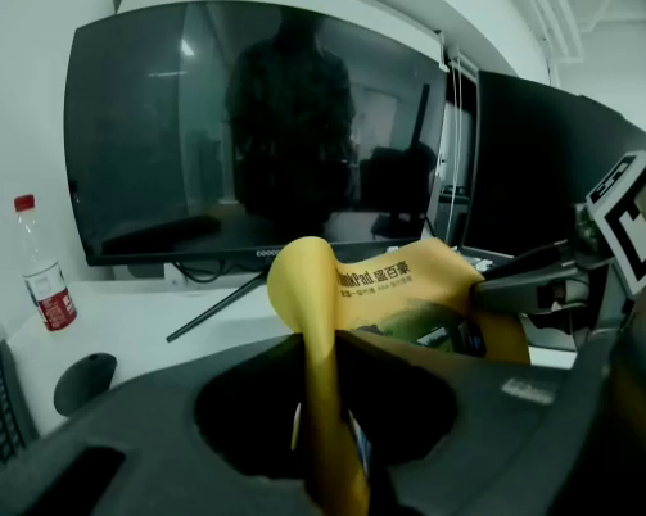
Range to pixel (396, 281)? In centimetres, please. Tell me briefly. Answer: The camera is separated from pixel (396, 281) by 17.1 cm.
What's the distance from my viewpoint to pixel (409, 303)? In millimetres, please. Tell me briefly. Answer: From the lens, pixel (409, 303) is about 164 mm away.
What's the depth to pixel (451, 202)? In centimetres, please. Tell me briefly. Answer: Looking through the camera, pixel (451, 202) is about 103.6 cm away.
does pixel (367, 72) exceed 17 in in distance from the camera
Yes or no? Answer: no
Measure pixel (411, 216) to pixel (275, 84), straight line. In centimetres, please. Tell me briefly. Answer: The distance of pixel (411, 216) from pixel (275, 84) is about 31.5 cm.
